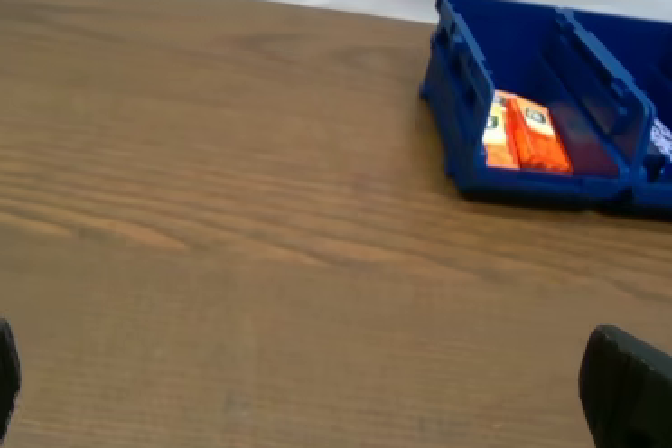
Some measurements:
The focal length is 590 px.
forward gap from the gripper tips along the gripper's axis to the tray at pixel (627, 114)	268 mm
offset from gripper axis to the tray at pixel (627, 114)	right: 191 mm, then down: 68 mm
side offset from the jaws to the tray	right: 191 mm
